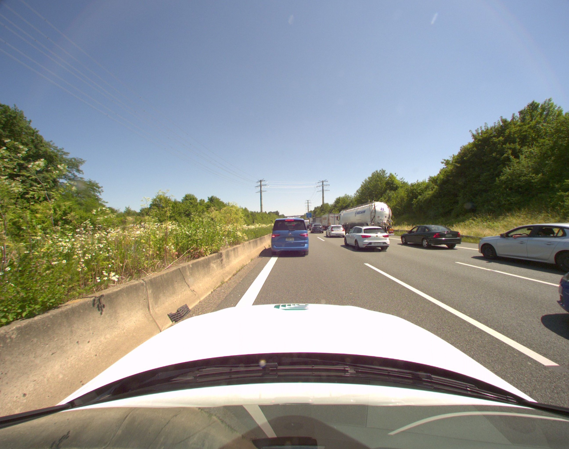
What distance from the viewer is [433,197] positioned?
3028 cm

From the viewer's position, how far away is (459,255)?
9770 mm

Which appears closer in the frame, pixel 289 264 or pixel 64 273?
pixel 64 273

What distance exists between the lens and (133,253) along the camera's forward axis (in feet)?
12.1

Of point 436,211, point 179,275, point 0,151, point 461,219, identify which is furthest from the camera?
point 436,211

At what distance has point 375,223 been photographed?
21096mm

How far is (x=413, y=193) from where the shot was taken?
37.1 meters

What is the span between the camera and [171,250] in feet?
15.0

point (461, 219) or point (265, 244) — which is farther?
point (461, 219)

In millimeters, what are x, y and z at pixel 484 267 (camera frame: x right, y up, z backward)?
(6592, -1463, -7173)

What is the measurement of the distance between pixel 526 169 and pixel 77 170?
99.8 feet

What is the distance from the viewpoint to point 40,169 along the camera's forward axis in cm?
243

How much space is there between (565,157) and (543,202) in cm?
433

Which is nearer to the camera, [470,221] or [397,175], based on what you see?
[470,221]

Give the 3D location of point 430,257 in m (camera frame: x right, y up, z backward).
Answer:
(6.15, -1.49, -9.24)

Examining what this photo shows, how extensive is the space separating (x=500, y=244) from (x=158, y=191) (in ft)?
37.8

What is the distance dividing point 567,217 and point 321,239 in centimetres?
1750

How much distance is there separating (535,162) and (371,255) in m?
21.9

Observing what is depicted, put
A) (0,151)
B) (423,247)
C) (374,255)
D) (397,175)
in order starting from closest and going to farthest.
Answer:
(0,151)
(374,255)
(423,247)
(397,175)

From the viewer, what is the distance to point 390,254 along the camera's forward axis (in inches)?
416

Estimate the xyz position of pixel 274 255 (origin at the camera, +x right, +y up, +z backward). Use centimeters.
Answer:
(-67, -158, -1049)

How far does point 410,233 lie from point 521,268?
8033 millimetres

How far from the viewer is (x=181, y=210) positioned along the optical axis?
4654 centimetres
